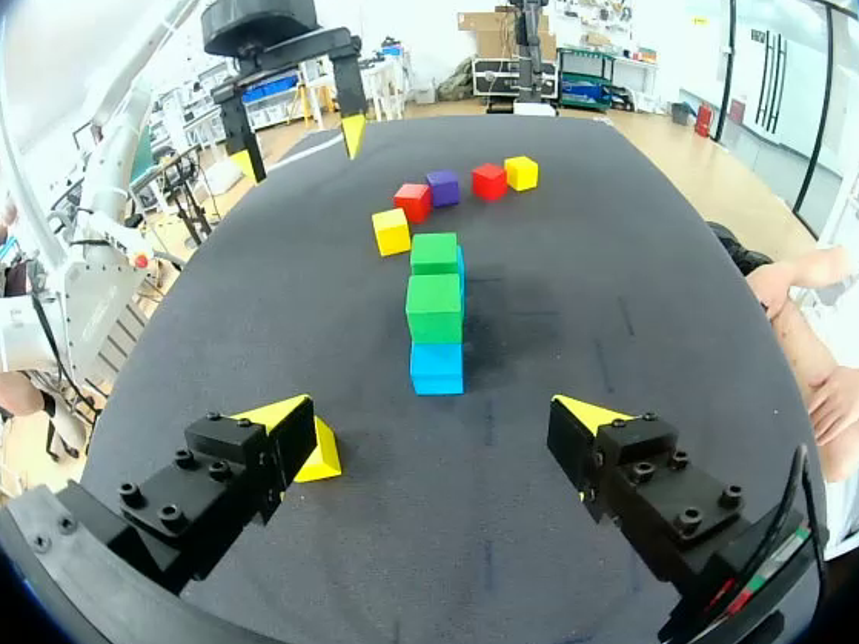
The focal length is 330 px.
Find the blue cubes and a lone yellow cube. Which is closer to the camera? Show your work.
Blue cubes: at (437, 368), depth ≈ 18.4 cm
Lone yellow cube: at (321, 460), depth ≈ 14.5 cm
Depths: 14.5 < 18.4
Closer to the camera: lone yellow cube
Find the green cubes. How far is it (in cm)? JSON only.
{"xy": [435, 306], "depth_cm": 17.6}
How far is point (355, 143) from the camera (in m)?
0.232
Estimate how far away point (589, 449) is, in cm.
7.2
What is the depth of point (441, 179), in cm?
34.3
